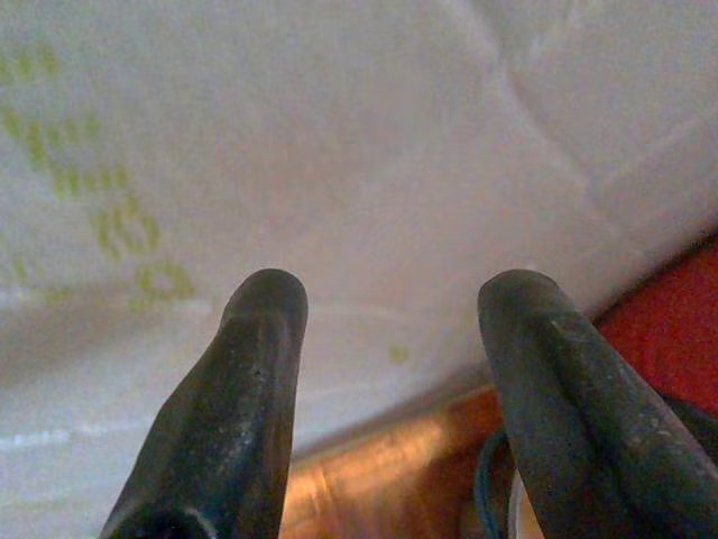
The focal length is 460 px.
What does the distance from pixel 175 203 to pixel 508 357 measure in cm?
8.4

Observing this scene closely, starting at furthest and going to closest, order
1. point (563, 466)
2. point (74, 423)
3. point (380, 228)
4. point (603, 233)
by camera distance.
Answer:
1. point (603, 233)
2. point (74, 423)
3. point (380, 228)
4. point (563, 466)

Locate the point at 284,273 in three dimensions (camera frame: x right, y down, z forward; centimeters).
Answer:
(-1.8, 0.0, 10.6)

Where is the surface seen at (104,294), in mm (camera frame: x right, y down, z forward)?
(-71, 6, 126)

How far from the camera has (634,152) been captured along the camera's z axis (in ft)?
0.549

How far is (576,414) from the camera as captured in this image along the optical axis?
0.062 m

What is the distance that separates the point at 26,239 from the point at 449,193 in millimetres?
115

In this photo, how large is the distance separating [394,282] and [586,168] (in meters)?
0.083

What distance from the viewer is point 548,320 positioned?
2.94 inches

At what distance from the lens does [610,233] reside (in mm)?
232

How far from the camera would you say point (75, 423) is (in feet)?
0.612

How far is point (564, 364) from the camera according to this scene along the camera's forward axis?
6.7 cm

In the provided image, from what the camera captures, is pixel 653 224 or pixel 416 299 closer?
pixel 416 299

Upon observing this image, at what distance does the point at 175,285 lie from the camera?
0.134m

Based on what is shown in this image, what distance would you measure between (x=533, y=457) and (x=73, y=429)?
192 mm

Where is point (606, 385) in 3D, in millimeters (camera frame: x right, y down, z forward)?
(34, 16, 62)

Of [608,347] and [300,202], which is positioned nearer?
[608,347]

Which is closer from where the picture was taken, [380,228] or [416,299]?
[380,228]

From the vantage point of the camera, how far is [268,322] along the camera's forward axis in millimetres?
77

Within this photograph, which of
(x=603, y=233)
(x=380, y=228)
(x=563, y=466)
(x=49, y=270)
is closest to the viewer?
(x=563, y=466)

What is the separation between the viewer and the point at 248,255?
0.136 metres

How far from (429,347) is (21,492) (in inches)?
9.53

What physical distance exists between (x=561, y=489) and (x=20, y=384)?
15.8 centimetres
